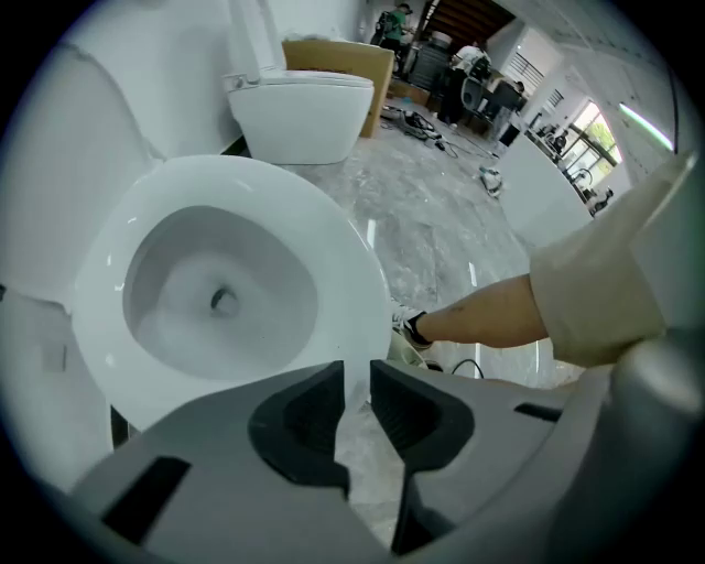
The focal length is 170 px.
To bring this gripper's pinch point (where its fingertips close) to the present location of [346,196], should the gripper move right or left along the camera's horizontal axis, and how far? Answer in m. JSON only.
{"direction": "left", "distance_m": 0.051}

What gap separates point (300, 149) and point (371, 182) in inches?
16.91

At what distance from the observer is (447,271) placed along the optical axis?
0.706m

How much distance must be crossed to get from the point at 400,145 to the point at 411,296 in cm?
125.9

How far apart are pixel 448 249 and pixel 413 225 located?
0.705 ft

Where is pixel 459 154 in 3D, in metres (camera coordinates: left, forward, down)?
(-1.104, 1.329, -1.326)

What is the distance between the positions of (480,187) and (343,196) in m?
1.252

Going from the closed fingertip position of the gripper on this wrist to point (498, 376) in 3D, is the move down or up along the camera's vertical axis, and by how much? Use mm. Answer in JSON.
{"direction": "down", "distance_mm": 406}

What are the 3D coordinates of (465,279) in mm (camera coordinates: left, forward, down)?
(-527, 710, -5)

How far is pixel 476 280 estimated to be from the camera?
28.40 inches

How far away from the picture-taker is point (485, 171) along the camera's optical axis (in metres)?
1.142

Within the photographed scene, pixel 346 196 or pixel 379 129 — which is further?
pixel 379 129

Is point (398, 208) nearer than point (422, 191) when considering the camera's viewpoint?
Yes

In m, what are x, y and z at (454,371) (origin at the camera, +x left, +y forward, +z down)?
(-0.400, 0.562, 0.370)

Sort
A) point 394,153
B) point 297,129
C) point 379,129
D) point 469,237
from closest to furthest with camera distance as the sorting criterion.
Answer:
1. point 297,129
2. point 469,237
3. point 394,153
4. point 379,129

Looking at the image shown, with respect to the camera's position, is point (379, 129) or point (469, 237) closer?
point (469, 237)

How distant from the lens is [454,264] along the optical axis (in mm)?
728

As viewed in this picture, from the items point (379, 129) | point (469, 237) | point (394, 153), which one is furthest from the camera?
point (379, 129)

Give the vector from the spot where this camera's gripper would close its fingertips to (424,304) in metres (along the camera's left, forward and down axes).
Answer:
(-0.267, 0.515, 0.043)

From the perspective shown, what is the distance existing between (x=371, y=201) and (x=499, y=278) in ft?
2.713

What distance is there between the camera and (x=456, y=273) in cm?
71.2

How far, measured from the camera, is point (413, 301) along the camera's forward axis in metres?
0.623

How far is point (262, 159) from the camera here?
746mm

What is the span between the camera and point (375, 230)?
718mm

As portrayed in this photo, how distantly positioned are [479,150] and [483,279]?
7.468 feet

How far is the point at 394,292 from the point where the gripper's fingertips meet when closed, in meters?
0.533

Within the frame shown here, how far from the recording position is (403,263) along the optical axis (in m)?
0.677
